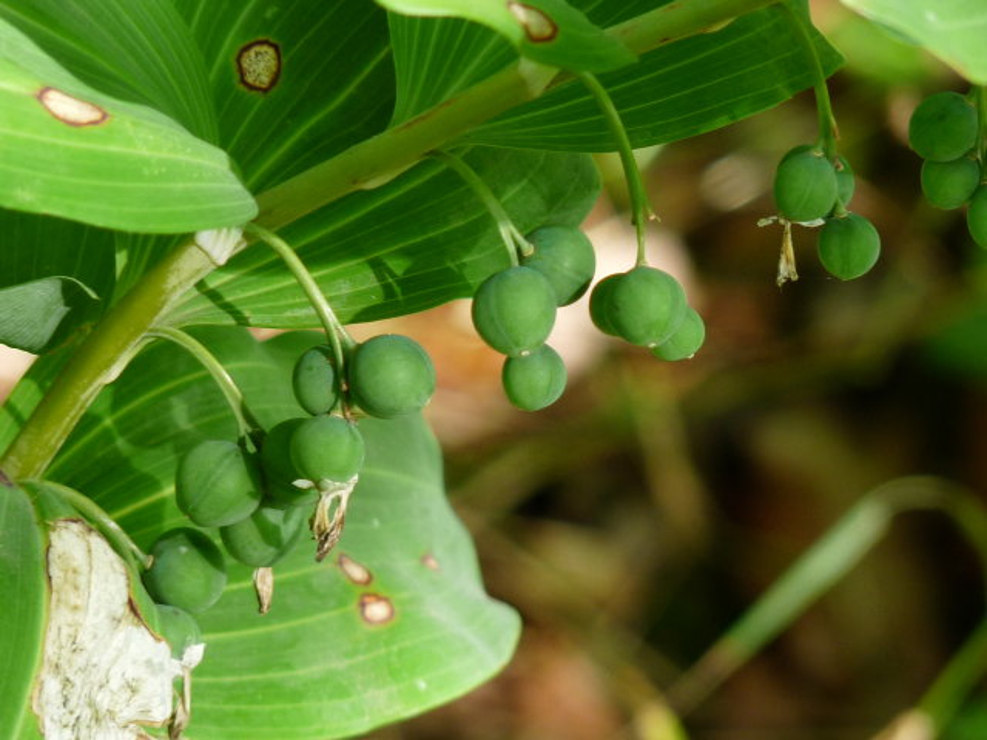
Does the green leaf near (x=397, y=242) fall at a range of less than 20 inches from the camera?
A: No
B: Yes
B
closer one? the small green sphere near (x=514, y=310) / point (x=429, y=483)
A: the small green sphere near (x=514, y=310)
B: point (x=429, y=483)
A
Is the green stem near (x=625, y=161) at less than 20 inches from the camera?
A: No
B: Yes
B
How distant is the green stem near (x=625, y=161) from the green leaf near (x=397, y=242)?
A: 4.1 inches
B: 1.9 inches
B
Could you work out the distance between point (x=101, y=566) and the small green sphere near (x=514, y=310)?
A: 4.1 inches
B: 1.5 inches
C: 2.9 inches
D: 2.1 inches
D
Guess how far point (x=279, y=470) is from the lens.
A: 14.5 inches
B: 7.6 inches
B
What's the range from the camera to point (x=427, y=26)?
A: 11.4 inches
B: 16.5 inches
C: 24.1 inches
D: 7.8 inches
D
